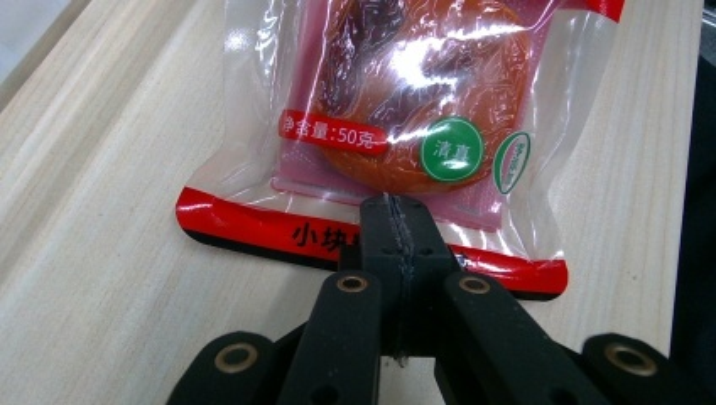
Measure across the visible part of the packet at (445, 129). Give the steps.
True size: about 12.1 cm
Endpoints: (226, 98), (572, 148)
Apparent size = sqrt((572 - 226)^2 + (148 - 98)^2) = 350 px
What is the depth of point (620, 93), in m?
0.139
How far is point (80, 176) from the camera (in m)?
0.109
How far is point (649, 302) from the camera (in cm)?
11.8
